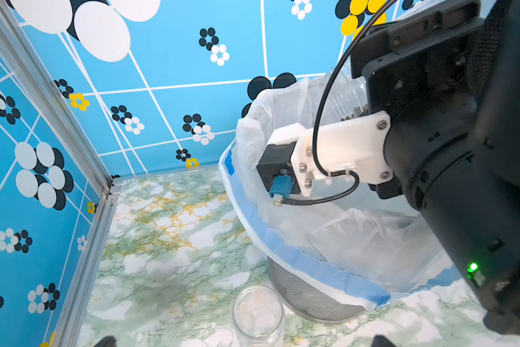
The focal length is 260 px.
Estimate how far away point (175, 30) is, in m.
0.48
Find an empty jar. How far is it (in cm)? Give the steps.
Pixel: (258, 329)
Edge pixels: (235, 332), (284, 330)
Span in the image = √((284 - 235)² + (332 - 330)²) = 49 px
Physical span ≈ 4.8 cm
Depth = focal length · physical span / span in the image = 260 · 4.8 / 49 = 25.5 cm
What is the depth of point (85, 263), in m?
0.54
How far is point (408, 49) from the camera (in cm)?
14.7
